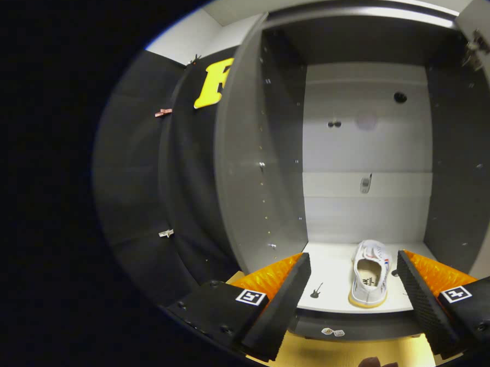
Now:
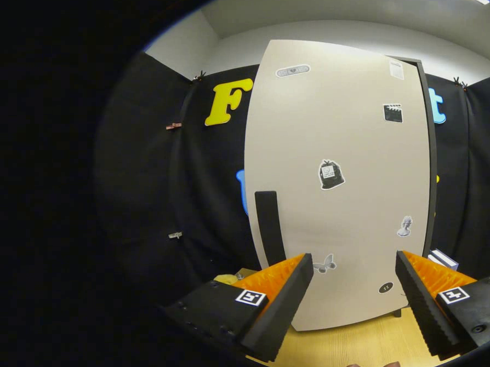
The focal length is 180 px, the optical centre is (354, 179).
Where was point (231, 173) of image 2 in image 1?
hidden
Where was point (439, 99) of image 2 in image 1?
hidden
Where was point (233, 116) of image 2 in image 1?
[222, 96]
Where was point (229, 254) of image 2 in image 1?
[220, 253]
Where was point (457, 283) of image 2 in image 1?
on the gripper
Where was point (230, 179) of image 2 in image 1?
hidden
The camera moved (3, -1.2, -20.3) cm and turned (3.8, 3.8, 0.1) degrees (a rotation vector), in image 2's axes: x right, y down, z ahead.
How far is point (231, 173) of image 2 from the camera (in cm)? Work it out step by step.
Same point in image 1: hidden, so can't triangulate
Depth ≈ 76.2 cm
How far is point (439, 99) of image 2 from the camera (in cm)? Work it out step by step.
Same point in image 1: hidden, so can't triangulate
Depth ≈ 90.7 cm
